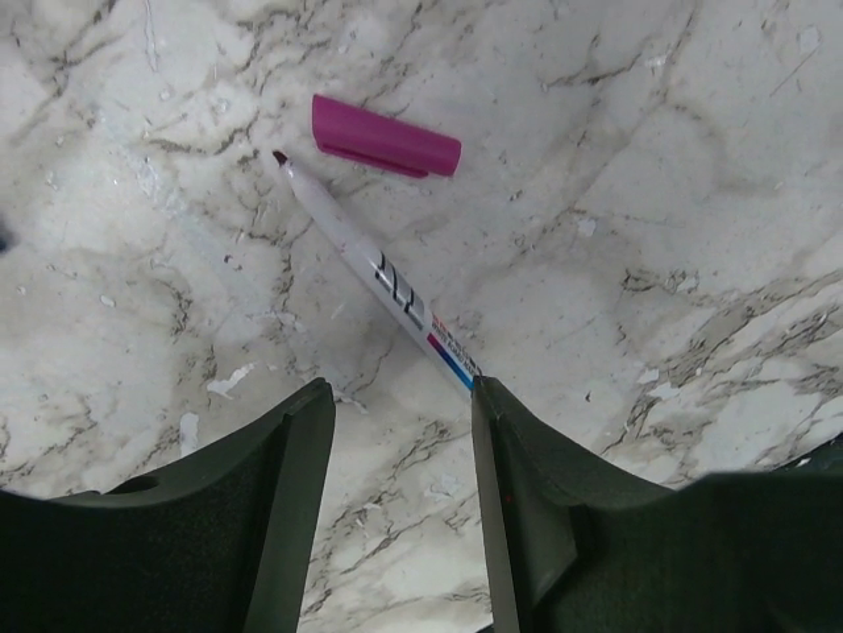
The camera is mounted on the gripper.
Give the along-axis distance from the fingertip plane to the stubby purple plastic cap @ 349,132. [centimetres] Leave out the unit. 4.6
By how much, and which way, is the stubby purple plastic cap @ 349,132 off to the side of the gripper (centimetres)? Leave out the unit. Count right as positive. -1.3
